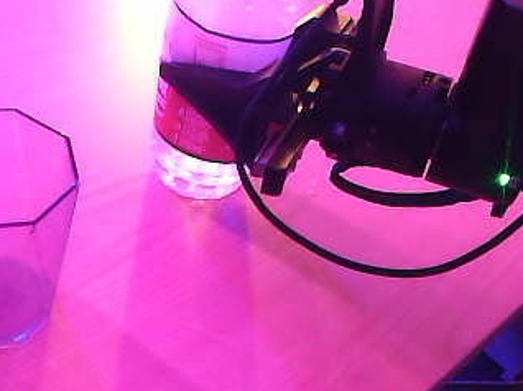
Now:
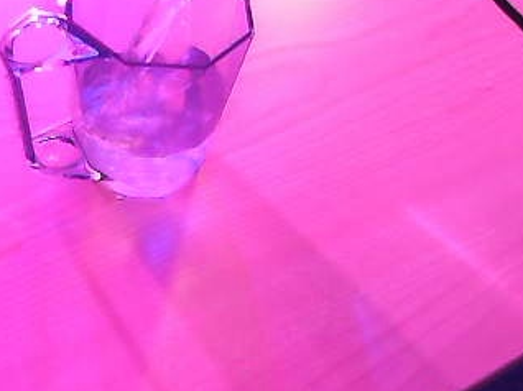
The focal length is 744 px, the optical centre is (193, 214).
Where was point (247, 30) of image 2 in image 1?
[73, 182]
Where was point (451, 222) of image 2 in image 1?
[294, 325]
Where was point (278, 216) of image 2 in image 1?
[133, 343]
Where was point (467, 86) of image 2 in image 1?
[294, 195]
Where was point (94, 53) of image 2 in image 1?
out of view
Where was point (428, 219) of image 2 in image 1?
[273, 325]
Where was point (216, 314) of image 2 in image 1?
out of view
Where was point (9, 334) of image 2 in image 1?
out of view
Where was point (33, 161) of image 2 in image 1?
out of view
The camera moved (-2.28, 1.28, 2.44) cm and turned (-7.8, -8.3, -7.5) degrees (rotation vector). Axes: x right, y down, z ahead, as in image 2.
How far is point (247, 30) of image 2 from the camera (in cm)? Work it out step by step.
Same point in image 1: (73, 182)
Lens distortion: small
Without the rotation = (73, 182) rotated by (7.8, 8.3, 7.5) degrees = (192, 72)
Disparity in x = 192 - 247 = -55 px
Pixels from centre = 192 - 193 = -1 px
Depth = (focal length * move right - pixels from centre * move ahead) / disparity = (744 * (-2.28) - (-1) * 2.44) / (-55) = (-1696.32 - (-2.44)) / (-55) = -1693.88 / (-55) = 30.8 cm
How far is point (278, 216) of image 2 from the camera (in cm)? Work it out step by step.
Same point in image 1: (133, 343)
Lens distortion: small
Without the rotation = (133, 343) rotated by (7.8, 8.3, 7.5) degrees = (231, 239)
Disparity in x = 231 - 278 = -47 px
Pixels from centre = 231 - 193 = 38 px
Depth = (focal length * move right - pixels from centre * move ahead) / disparity = (744 * (-2.28) - 38 * 2.44) / (-47) = (-1696.32 - 92.72) / (-47) = -1789.04 / (-47) = 38.1 cm
